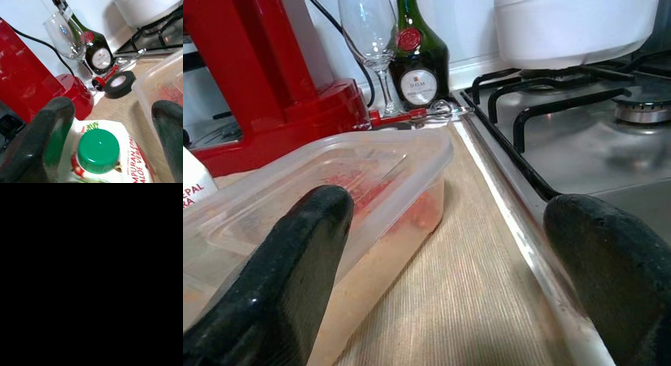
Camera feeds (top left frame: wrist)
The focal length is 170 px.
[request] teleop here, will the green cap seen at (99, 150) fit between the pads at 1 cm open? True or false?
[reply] false
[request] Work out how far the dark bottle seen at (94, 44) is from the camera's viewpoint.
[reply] 45 cm
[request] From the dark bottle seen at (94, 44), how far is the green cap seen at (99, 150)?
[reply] 38 cm
